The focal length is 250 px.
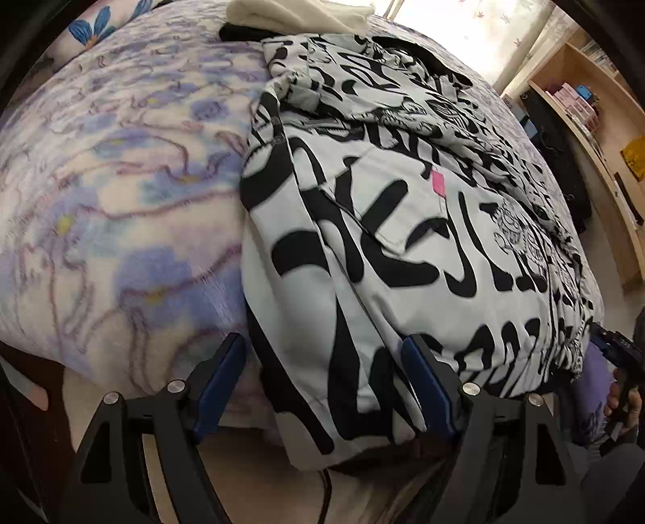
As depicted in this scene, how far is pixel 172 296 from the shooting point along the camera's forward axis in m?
0.113

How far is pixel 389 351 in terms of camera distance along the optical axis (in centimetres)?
12.3

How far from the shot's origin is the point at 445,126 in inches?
9.85

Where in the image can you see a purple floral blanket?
[120,181]

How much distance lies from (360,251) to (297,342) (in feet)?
0.194

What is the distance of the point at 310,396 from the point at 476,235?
0.627 feet

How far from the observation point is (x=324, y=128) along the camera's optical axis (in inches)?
7.86

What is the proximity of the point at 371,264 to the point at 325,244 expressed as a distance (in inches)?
1.07

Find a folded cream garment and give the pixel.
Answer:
(298,15)

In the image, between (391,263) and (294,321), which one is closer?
(294,321)

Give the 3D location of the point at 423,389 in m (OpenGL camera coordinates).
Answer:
(0.040, -0.046, -0.084)

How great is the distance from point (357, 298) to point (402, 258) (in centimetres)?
3.9

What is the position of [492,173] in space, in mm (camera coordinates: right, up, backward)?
(253, 146, -280)

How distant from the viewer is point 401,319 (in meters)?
0.126

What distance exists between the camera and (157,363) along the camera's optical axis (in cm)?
10.4

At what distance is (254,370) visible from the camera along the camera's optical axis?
121mm

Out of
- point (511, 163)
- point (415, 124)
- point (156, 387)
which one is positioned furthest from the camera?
point (511, 163)

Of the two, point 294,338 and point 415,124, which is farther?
point 415,124

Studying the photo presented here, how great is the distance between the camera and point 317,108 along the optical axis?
0.207m
